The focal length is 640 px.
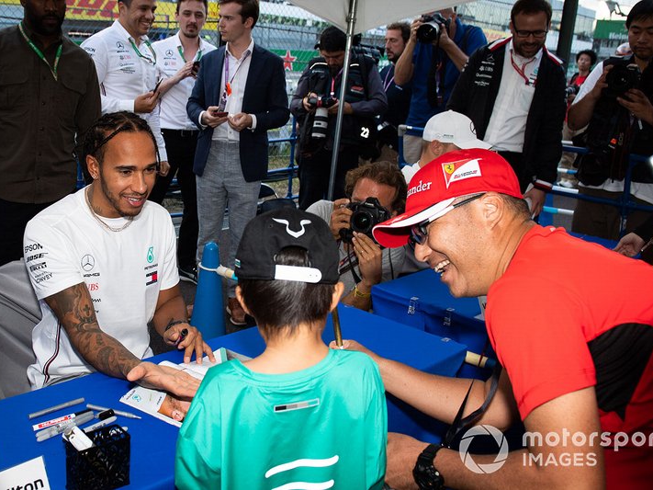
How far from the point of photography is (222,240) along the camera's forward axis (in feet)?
21.8

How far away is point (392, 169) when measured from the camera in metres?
3.36

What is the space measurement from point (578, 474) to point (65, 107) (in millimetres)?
3492

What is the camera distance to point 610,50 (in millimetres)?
11090

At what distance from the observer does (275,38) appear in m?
7.70

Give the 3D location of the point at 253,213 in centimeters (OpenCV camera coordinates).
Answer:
(-57, -24, 499)

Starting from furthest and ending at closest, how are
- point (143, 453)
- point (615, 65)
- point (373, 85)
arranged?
point (373, 85) → point (615, 65) → point (143, 453)

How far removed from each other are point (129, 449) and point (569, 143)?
5.52 metres

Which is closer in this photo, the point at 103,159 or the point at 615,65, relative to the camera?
the point at 103,159

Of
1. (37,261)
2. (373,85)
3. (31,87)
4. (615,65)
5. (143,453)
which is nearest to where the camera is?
(143,453)

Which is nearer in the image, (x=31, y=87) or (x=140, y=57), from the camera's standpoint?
(x=31, y=87)

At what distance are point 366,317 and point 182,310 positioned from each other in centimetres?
78

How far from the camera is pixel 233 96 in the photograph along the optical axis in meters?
4.86

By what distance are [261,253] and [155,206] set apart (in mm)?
1318

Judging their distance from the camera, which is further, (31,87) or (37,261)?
(31,87)

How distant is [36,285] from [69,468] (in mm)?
924

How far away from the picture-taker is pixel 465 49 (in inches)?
230

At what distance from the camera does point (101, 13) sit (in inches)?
326

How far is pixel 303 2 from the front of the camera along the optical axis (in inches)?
170

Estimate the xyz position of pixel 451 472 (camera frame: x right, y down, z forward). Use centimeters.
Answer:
(34, 63, 177)

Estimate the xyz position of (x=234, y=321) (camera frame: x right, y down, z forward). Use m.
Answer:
(-0.66, 0.55, 4.56)

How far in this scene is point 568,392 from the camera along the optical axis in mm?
1356

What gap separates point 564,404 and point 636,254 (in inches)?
102
